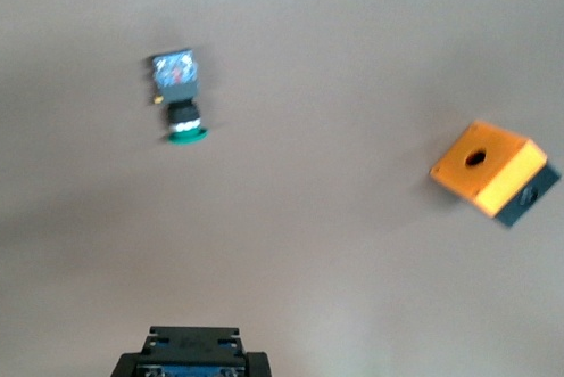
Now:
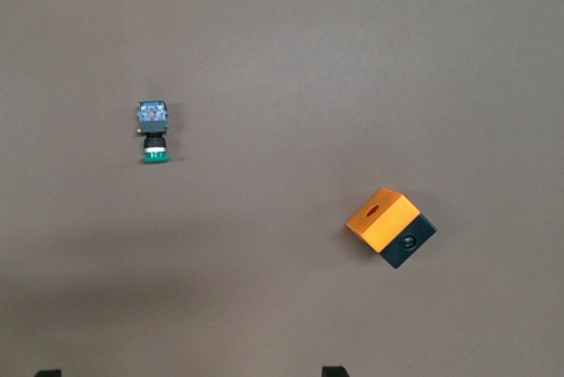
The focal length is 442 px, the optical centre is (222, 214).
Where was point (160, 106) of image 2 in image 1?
[186, 58]
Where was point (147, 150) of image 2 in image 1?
[175, 128]
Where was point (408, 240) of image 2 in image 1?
[528, 194]
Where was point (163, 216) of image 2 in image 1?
[202, 205]
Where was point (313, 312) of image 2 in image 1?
[387, 275]
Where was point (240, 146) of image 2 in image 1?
[299, 95]
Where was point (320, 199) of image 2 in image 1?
[400, 148]
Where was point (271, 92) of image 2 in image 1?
[340, 10]
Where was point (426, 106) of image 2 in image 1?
[544, 1]
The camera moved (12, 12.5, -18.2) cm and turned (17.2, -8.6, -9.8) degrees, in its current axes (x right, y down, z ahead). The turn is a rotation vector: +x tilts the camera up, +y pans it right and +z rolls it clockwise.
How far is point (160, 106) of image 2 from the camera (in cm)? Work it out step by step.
Match in image 1: (186, 58)
Lens distortion: small
With the camera's turn undone = (186, 58) rotated by (-17.2, 8.6, 9.8) degrees = (267, 198)
Parallax in x = 267 - 160 = 107 px
Pixels from centre = 267 - 222 = 45 px
Depth = (focal length * move right - pixels from centre * move ahead) / parallax = (442 * 12 - 45 * (-18.2)) / 107 = (5304 - (-819)) / 107 = 6123 / 107 = 57.2 cm
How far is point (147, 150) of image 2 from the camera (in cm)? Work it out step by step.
Match in image 1: (175, 128)
Lens distortion: small
With the camera's turn undone = (175, 128) rotated by (-17.2, 8.6, 9.8) degrees = (246, 261)
Parallax in y = 261 - 150 = 111 px
Pixels from centre = 261 - 214 = 47 px
Depth = (focal length * move down - pixels from centre * move ahead) / parallax = (442 * 12.5 - 47 * (-18.2)) / 111 = (5525 - (-855.4)) / 111 = 6380.4 / 111 = 57.5 cm
